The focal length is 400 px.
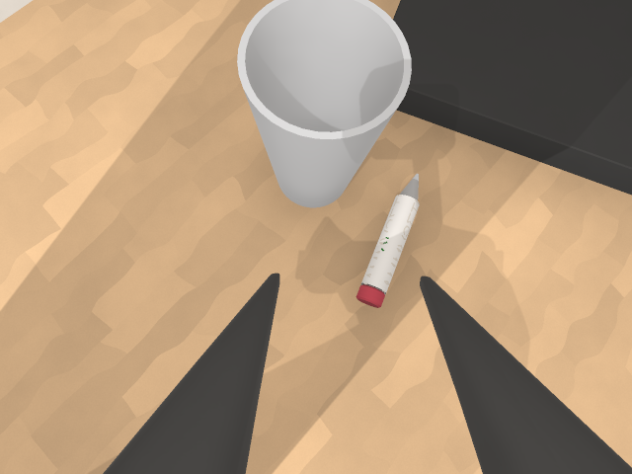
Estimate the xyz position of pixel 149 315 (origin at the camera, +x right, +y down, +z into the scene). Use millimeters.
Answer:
(-100, 47, 239)

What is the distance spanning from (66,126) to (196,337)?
0.165m

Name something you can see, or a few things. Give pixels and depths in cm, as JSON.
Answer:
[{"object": "box", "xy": [527, 78], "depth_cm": 26.1}, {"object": "cup", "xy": [322, 89], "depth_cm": 21.8}, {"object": "marker", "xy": [389, 246], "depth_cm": 24.0}]

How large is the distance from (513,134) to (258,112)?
0.186 meters

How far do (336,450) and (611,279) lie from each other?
0.674 ft

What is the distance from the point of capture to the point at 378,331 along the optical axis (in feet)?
0.798

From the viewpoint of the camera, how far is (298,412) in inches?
9.06

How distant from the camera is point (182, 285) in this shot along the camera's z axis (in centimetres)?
24.4

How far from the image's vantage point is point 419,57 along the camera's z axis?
0.854ft

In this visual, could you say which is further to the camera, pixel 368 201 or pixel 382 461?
pixel 368 201

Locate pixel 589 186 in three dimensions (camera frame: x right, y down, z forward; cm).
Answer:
(18.7, -3.5, 27.4)

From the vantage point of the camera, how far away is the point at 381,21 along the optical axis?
16.3 centimetres

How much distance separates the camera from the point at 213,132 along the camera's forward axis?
0.269 meters

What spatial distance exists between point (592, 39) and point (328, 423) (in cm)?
30.4

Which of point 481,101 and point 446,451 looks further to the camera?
point 481,101

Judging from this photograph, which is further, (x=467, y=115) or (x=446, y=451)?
(x=467, y=115)

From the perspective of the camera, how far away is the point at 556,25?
0.893 ft

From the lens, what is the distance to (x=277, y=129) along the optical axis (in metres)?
0.152
